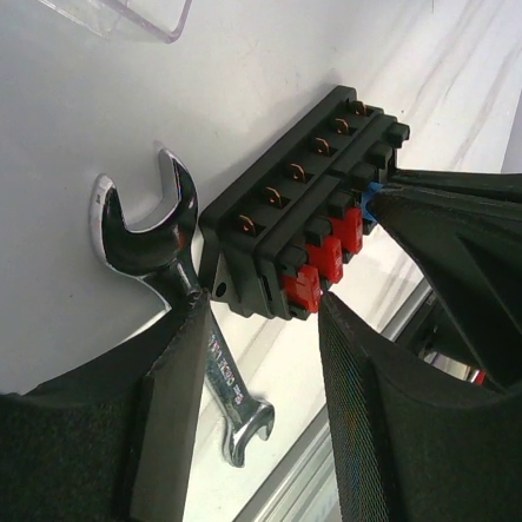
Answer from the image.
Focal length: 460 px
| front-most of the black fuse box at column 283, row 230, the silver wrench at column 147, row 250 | silver wrench |
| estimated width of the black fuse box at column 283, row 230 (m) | 0.050 |
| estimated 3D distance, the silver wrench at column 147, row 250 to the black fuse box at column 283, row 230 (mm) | 45 |
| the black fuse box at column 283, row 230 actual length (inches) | 4.0 |
